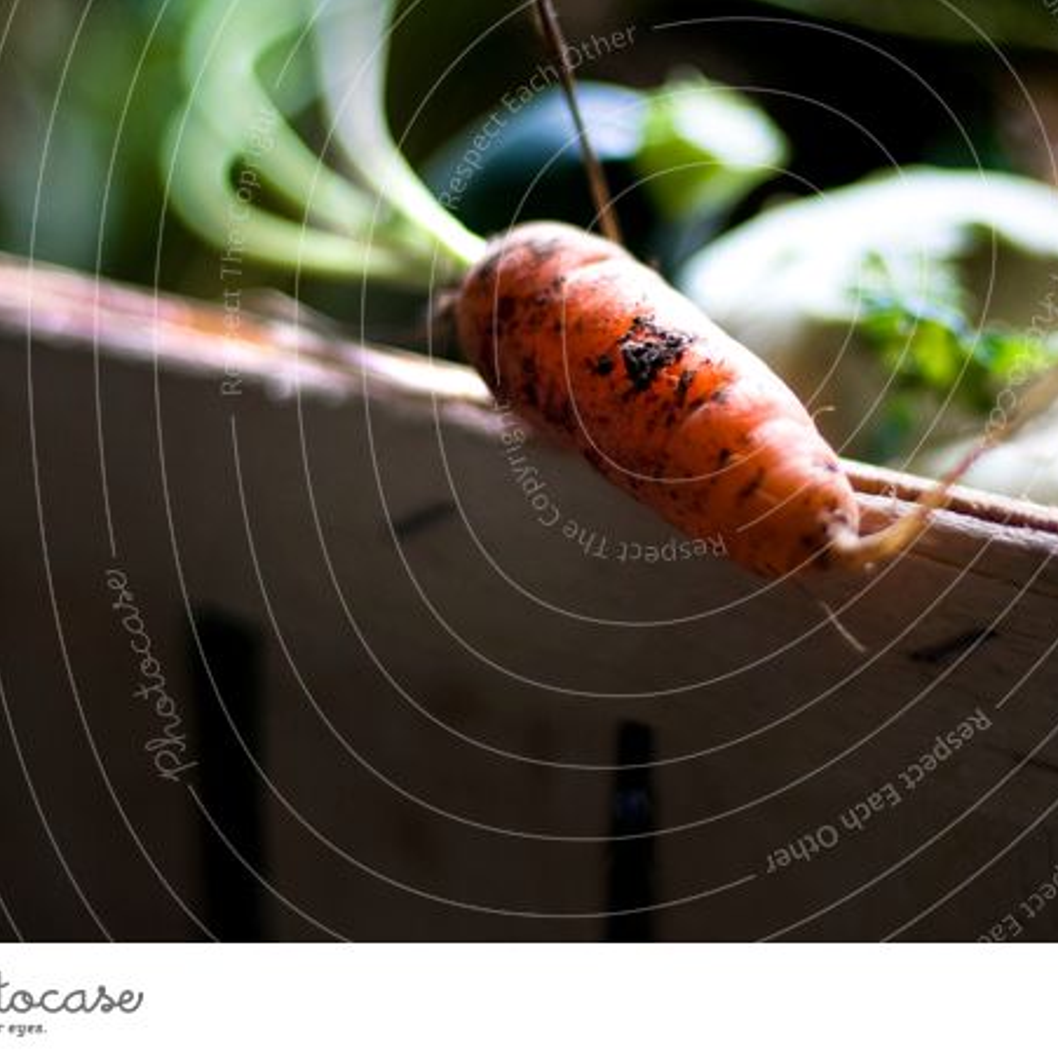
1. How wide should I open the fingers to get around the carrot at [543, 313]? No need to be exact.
roughly 4 centimeters
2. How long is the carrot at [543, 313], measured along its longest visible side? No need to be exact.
roughly 14 centimeters
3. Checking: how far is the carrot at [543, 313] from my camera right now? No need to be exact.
roughly 43 centimeters
